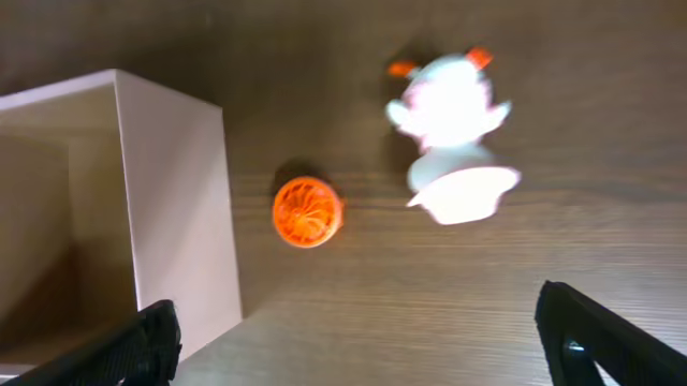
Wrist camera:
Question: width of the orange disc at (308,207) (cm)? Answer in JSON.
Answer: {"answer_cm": 5.2}

